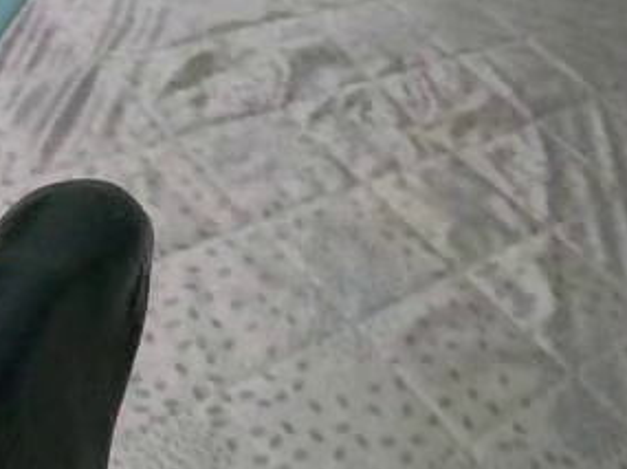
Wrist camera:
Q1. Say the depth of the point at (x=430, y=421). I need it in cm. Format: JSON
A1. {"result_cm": 52.5}

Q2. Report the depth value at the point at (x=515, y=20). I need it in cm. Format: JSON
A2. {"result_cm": 89.6}

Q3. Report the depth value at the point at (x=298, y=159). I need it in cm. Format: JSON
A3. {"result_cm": 66.3}

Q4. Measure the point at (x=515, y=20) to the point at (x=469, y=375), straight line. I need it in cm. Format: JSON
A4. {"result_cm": 47.0}

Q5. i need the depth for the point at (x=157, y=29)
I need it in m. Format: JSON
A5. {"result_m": 0.732}

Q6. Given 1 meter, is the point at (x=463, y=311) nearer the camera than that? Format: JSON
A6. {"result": true}

